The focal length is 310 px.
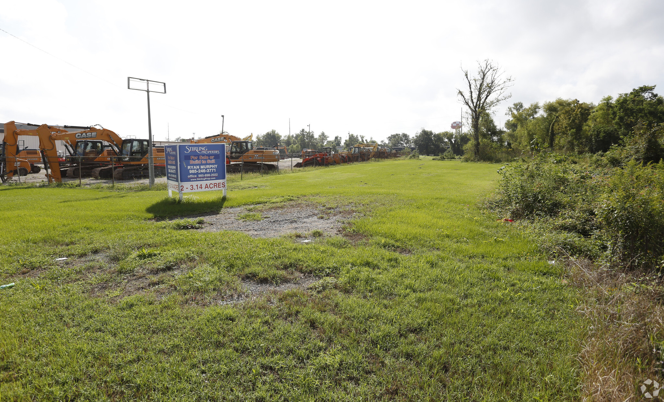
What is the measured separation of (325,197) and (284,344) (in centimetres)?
909

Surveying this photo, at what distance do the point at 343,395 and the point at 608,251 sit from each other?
5.10 metres

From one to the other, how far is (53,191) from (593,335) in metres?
18.8

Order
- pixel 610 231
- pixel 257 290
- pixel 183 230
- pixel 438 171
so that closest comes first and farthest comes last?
pixel 257 290 < pixel 610 231 < pixel 183 230 < pixel 438 171

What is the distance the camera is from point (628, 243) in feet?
16.3

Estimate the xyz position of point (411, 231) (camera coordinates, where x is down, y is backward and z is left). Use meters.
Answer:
(0.69, -6.94, -1.80)

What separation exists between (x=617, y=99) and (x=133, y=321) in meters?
51.8

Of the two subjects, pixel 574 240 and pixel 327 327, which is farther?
pixel 574 240

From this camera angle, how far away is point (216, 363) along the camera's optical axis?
280 cm

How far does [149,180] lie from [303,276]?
15262mm

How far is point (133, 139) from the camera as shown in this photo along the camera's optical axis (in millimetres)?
23719

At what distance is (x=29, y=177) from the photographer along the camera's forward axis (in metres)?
22.3

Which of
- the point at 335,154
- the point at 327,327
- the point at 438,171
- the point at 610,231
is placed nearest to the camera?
the point at 327,327

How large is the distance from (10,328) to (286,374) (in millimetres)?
2985

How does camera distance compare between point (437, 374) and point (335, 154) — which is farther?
point (335, 154)

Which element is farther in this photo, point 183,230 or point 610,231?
point 183,230

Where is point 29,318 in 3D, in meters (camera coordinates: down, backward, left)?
(1.30, -3.39, 3.32)

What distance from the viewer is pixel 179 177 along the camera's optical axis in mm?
10516

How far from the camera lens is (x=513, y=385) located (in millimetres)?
2629

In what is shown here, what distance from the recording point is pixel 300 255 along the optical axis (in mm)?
5348

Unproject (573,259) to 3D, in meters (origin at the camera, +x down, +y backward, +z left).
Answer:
(0.90, -4.70, -3.68)

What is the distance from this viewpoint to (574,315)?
3.62 m

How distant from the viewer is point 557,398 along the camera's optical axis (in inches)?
97.7
